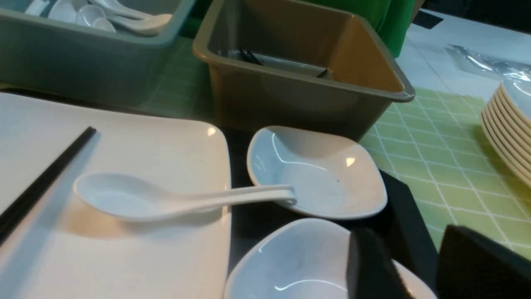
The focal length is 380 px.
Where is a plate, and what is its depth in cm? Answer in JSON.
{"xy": [314, 161], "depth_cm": 39.1}
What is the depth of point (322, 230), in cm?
27.4
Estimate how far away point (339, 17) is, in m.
0.610
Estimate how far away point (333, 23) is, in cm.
61.6
